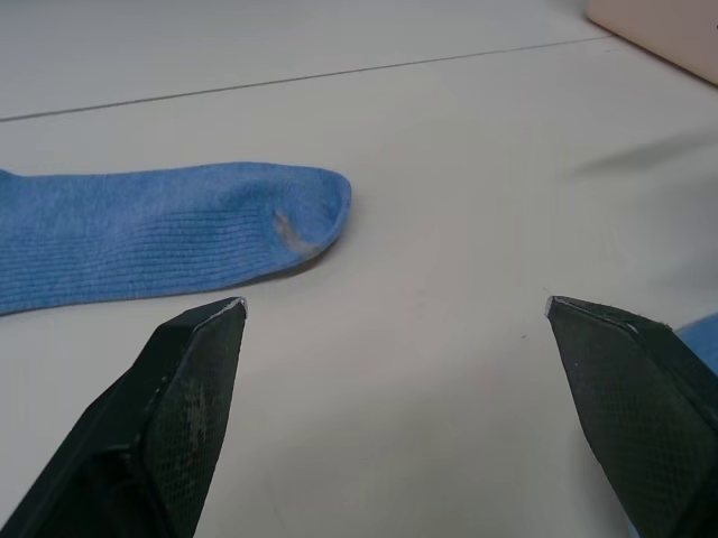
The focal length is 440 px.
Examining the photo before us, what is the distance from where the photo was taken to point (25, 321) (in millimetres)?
169

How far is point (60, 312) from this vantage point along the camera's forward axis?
17.3 cm

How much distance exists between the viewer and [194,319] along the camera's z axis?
8.0 cm

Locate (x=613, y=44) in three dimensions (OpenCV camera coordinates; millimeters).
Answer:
(239, -209, 416)

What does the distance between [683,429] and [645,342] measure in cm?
1.4

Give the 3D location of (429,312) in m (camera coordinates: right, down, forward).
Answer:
(0.028, 0.019, 0.182)

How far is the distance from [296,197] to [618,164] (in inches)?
7.96

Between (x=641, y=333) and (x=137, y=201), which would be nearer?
(x=641, y=333)

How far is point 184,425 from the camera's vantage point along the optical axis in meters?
0.066

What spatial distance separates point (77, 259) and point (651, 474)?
20.3 centimetres

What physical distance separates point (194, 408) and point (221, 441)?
0.058ft

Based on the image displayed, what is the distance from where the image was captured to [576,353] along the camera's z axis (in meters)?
0.090

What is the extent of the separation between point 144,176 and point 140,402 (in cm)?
18.9

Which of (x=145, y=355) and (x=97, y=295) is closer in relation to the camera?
(x=145, y=355)

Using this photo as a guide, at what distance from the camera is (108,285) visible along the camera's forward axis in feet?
0.586

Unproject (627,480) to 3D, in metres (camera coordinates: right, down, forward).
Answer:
(0.045, 0.036, 0.073)

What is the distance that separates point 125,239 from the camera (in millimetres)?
191

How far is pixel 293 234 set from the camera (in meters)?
0.202

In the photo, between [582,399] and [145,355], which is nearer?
[145,355]

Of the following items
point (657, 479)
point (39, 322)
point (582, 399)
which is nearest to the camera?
point (657, 479)

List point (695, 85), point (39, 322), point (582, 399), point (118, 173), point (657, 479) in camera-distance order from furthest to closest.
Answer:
point (695, 85) → point (118, 173) → point (39, 322) → point (582, 399) → point (657, 479)

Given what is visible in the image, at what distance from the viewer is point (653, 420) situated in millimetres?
66
